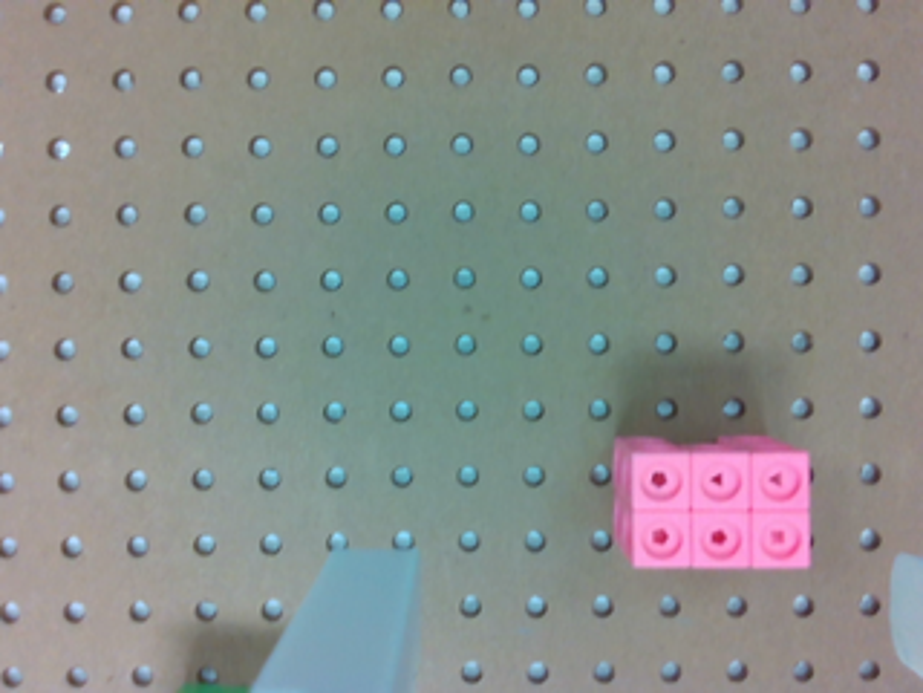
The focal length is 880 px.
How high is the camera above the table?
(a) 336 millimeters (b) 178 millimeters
a

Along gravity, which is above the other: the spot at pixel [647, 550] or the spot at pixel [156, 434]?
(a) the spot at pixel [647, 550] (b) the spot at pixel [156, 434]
a

